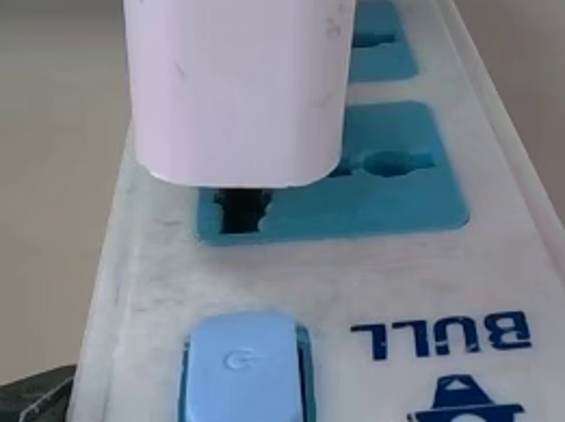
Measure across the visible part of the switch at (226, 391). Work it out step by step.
True size: about 1.1 cm
Opposite edges: (185, 394), (301, 387)
Size in the image = sqrt((301 - 185)^2 + (394 - 387)^2) = 116 px
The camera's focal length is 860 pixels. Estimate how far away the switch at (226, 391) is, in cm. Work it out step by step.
Distance from the camera = focal length * true size / size in the image = 860 * 1.1 / 116 = 8.2 cm
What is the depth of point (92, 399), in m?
0.080
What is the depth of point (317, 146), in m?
0.085
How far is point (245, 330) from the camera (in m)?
0.082
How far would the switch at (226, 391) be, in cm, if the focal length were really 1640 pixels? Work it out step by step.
Distance from the camera = focal length * true size / size in the image = 1640 * 1.1 / 116 = 15.6 cm
